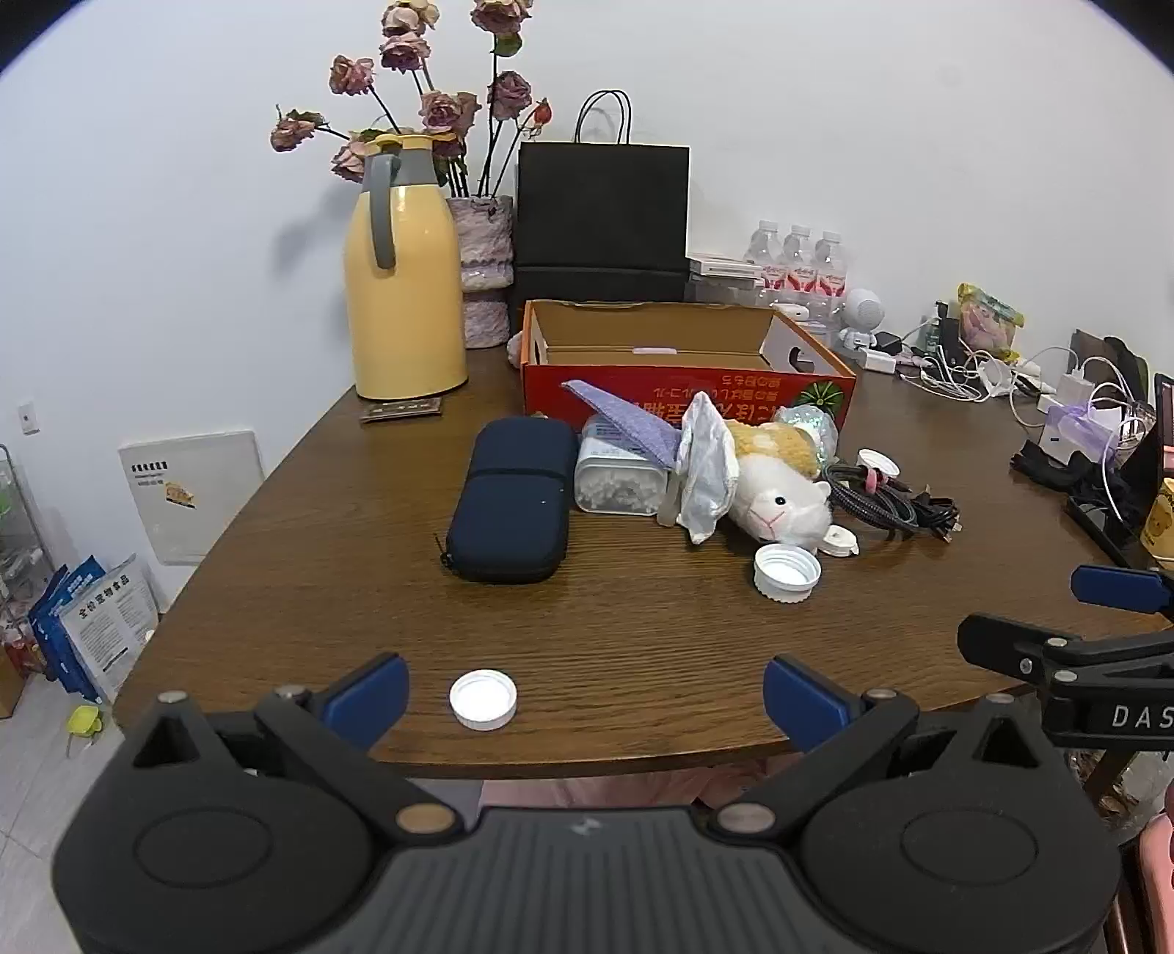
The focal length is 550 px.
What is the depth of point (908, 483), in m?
0.444
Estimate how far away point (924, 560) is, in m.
0.340
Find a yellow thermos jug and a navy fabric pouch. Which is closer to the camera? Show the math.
Yellow thermos jug: pixel (401, 260), depth ≈ 50.0 cm
Navy fabric pouch: pixel (507, 534), depth ≈ 31.4 cm
Depths: 31.4 < 50.0
Closer: navy fabric pouch
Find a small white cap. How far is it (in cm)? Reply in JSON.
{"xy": [483, 700], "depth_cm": 23.0}
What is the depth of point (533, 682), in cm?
25.1
